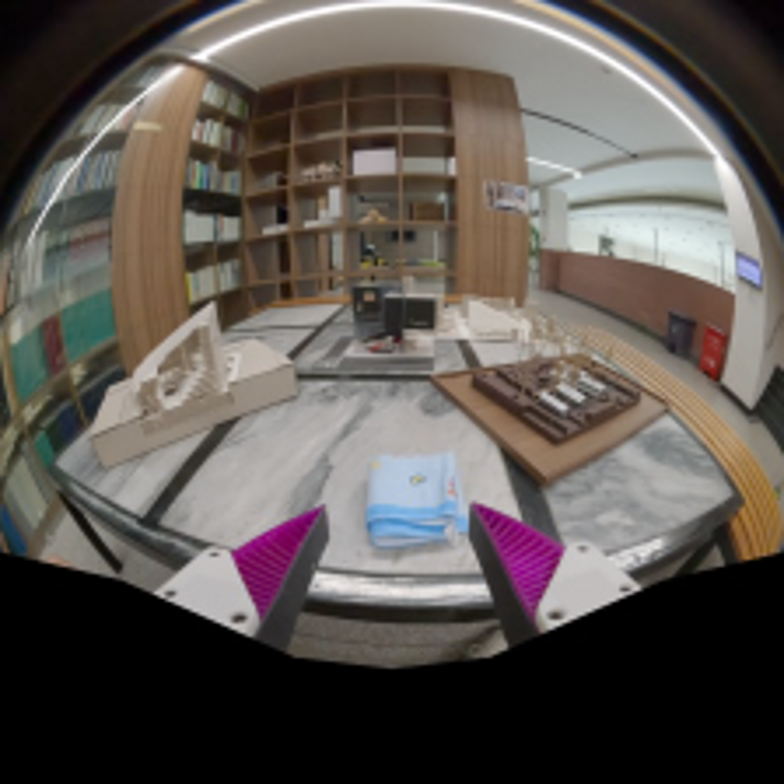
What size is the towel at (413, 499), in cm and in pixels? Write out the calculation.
Physical span ≈ 12.3 cm
Opposite edges: (367, 502), (458, 497)
Apparent span = √((458 - 367)² + (502 - 497)²) = 91 px
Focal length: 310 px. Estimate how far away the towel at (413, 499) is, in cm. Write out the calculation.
Depth = focal length × physical span / apparent span = 310 × 12.3 / 91 = 41.9 cm
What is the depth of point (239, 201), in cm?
252.2
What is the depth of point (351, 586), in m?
0.295
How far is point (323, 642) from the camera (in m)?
0.524
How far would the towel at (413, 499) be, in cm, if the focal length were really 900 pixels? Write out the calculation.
Depth = focal length × physical span / apparent span = 900 × 12.3 / 91 = 121.6 cm
